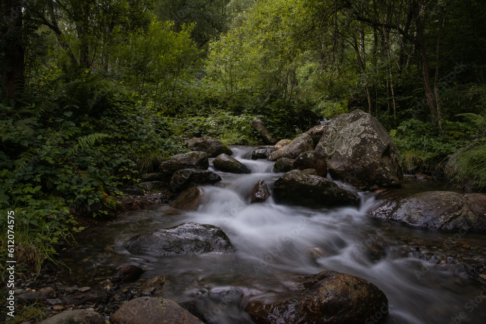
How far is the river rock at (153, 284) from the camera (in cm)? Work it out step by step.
Edge pixels: (141, 288), (165, 279)
True size: about 28.5 cm
Size in the image = sqrt((165 - 141)^2 + (288 - 279)^2) = 26 px
Focal length: about 260 px
Depth = focal length * true size / size in the image = 260 * 28.5 / 26 = 285.0 cm
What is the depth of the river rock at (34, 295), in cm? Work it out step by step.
Edge pixels: (17, 297), (55, 292)
True size: about 34.3 cm
Size in the image = sqrt((55 - 17)^2 + (297 - 292)^2) = 38 px
Depth = focal length * true size / size in the image = 260 * 34.3 / 38 = 234.7 cm
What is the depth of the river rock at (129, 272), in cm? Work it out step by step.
Edge pixels: (112, 276), (143, 272)
True size: about 35.9 cm
Size in the image = sqrt((143 - 112)^2 + (276 - 272)^2) = 31 px
Depth = focal length * true size / size in the image = 260 * 35.9 / 31 = 301.1 cm
